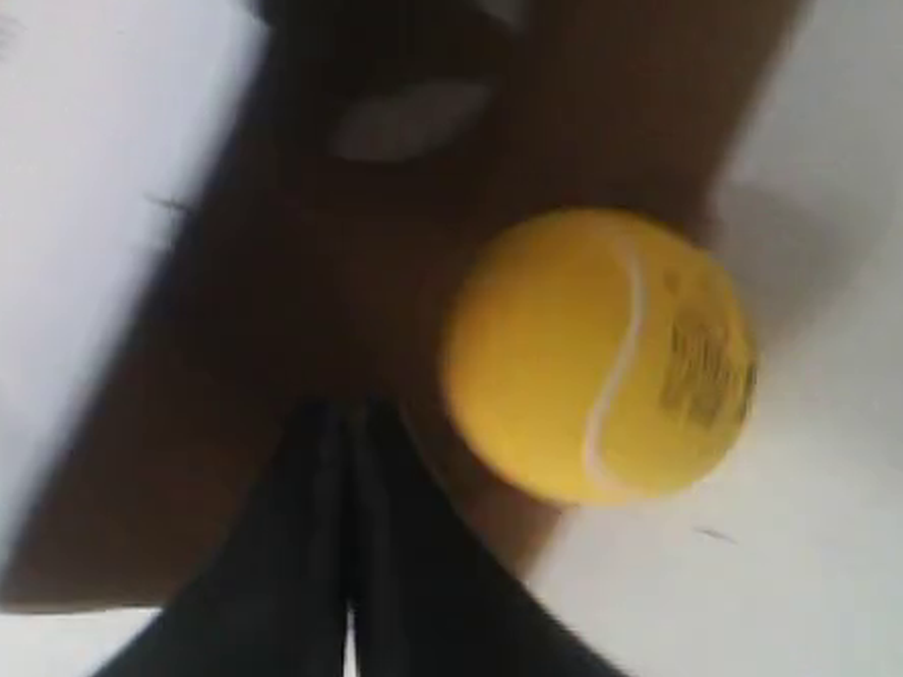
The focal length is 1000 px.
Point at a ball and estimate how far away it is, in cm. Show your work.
Pixel: (598, 356)
Endpoints: (597, 210), (597, 505)
Apparent size = 505 − 210 = 295 px
True size ≈ 5.4 cm
Depth = focal length × true size ÷ apparent size = 1000 × 5.4 ÷ 295 = 18.3 cm
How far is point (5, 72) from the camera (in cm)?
17.2
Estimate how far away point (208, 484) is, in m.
0.157
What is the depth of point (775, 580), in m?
0.203
